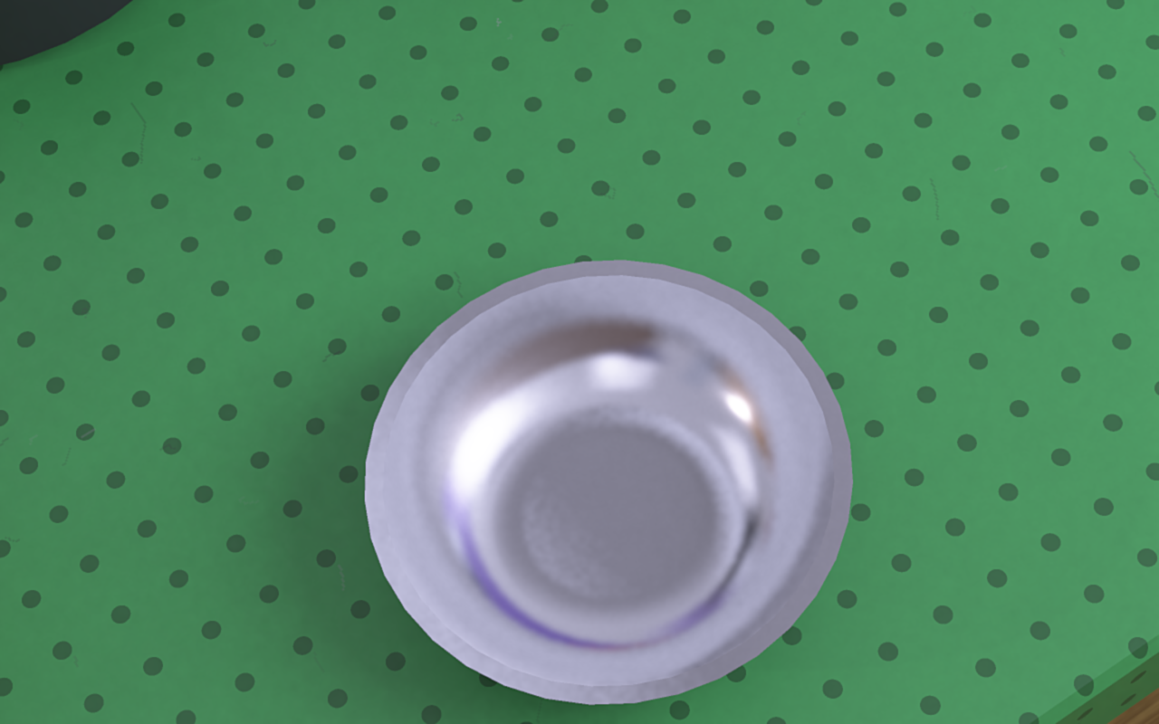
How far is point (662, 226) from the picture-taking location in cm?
43.9

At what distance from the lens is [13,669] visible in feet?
1.33

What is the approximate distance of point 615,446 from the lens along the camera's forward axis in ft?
1.36

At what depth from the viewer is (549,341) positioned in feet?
1.36

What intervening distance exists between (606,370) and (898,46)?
9.0cm

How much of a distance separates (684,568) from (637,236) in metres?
0.07

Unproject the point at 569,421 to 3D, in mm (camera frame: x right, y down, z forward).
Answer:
(-2, 10, 418)

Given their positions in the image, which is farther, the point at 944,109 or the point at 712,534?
the point at 944,109

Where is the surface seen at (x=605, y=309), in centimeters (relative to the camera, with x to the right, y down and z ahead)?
(0.4, -0.9, 41.4)

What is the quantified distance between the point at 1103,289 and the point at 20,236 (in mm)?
199

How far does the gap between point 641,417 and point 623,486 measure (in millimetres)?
13

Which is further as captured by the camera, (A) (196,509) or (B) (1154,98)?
(B) (1154,98)

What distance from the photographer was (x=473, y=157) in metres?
0.45

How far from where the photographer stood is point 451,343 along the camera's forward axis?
40.7 centimetres

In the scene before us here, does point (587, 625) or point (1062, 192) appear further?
point (1062, 192)

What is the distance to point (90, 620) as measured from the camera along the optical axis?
41.0 centimetres

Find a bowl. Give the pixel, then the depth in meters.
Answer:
[608, 481], 0.412 meters

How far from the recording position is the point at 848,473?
0.39 meters
